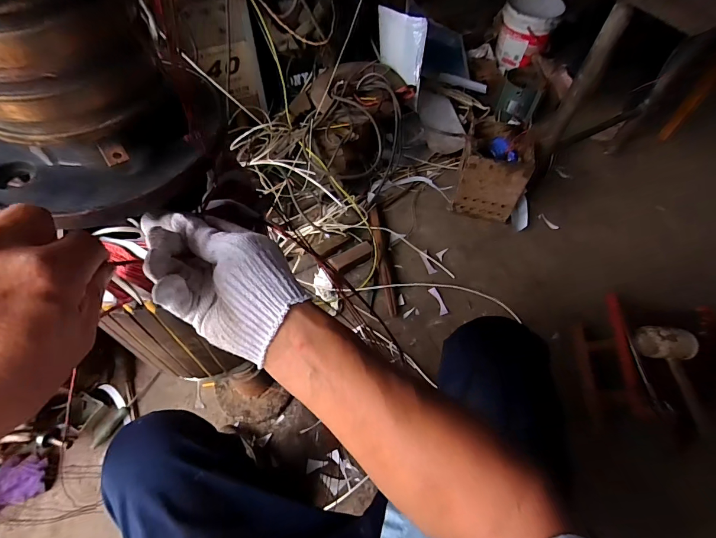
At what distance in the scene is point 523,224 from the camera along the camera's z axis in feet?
4.048

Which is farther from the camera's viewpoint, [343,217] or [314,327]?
[343,217]

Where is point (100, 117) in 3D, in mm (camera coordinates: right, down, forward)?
(-183, -108, 266)

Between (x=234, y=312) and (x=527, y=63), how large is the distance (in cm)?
188.9

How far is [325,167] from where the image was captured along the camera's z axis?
112.0cm

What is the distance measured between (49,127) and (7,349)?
0.566 feet

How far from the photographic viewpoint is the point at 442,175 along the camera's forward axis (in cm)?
136.6

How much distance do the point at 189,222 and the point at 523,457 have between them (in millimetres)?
507

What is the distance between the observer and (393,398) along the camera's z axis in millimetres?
287

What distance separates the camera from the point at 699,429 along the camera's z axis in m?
0.708

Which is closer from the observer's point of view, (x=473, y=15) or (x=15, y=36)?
(x=15, y=36)

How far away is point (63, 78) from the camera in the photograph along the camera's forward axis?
239mm

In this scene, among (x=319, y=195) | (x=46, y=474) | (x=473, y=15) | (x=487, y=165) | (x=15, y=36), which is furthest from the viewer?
(x=473, y=15)

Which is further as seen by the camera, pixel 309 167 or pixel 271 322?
pixel 309 167

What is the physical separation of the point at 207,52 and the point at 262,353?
114.6 centimetres

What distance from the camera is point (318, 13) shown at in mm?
1055

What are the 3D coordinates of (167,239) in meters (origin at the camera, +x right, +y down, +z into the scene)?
(-0.148, -0.023, 0.291)

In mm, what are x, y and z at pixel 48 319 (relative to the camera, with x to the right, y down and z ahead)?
(-145, 24, 175)

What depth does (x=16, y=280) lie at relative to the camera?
0.169 metres

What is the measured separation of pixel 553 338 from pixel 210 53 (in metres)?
1.281

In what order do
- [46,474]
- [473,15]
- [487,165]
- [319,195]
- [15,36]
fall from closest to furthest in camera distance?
[15,36] < [46,474] < [487,165] < [319,195] < [473,15]

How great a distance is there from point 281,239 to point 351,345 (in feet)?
2.941

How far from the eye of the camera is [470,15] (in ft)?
6.260
